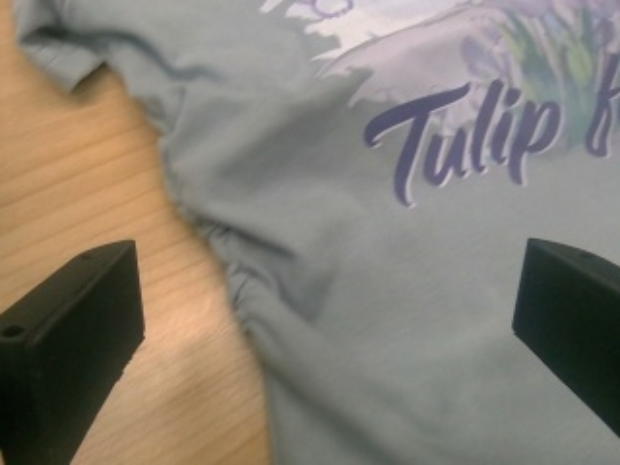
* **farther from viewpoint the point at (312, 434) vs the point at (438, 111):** the point at (438, 111)
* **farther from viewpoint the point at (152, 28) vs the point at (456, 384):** the point at (152, 28)
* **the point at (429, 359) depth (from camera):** 130 millimetres
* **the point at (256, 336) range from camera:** 133 millimetres
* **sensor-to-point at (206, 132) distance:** 146 millimetres
